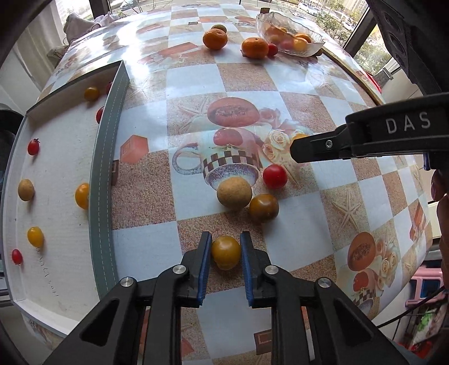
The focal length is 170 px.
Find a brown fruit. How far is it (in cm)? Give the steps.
Position in the image: (264, 205)
Endpoints: (249, 212), (277, 202)
Apparent size = √((277 − 249)² + (212 − 202)²) = 30 px
Physical size ≈ 2.3 cm
Depth = focal length × physical size ÷ apparent size = 170 × 2.3 ÷ 30 = 13.0 cm
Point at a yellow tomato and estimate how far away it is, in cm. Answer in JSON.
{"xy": [81, 194], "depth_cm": 10.5}
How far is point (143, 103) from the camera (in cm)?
15.7
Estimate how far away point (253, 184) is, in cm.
14.6
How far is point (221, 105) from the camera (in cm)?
16.5
